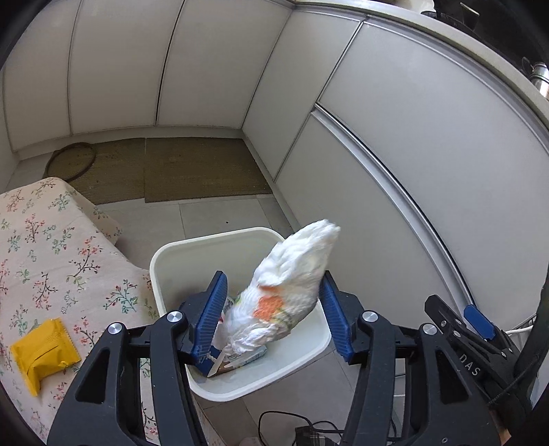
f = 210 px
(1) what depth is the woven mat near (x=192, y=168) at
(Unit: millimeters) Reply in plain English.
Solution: The estimated depth of the woven mat near (x=192, y=168) from the camera is 762 millimeters.
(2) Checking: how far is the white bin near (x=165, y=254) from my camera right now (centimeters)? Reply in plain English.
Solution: In this image, the depth of the white bin near (x=165, y=254) is roughly 26.6 centimeters.
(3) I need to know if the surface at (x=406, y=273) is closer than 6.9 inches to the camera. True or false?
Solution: false
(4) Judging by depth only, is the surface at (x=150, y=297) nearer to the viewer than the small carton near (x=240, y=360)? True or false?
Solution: true
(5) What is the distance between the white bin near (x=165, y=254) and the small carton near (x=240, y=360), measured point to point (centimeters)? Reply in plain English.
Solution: The real-world distance between the white bin near (x=165, y=254) and the small carton near (x=240, y=360) is approximately 27.1 centimeters.
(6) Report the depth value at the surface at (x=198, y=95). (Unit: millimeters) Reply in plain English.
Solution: The surface at (x=198, y=95) appears at a camera distance of 699 millimeters.
